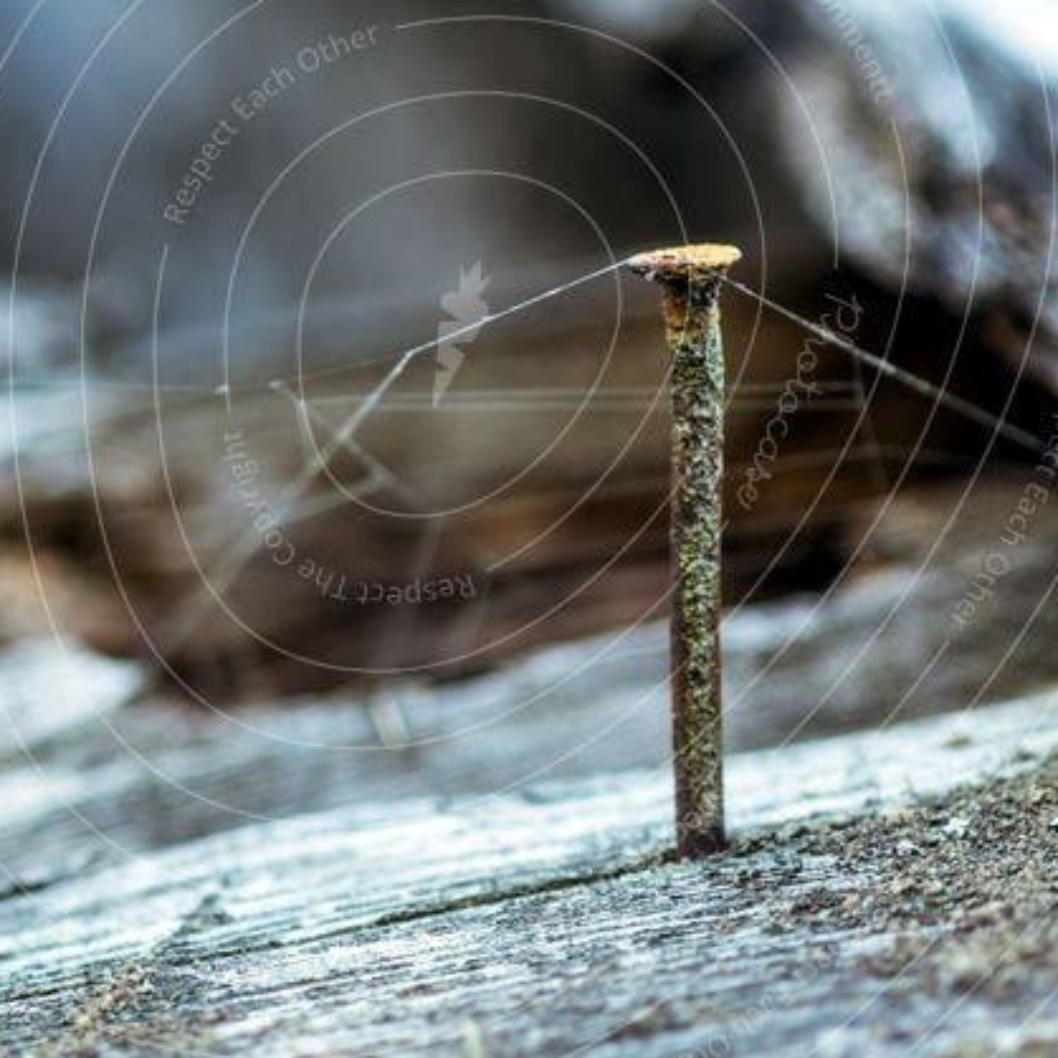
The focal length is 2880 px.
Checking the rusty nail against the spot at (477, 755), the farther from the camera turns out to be the spot at (477, 755).
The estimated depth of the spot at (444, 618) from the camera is 302 mm.
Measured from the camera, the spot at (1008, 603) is 280 mm away.
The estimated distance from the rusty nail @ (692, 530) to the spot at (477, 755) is 50 mm.
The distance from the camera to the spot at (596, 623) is 294 mm.
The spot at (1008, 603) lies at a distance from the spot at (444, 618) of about 59 mm.
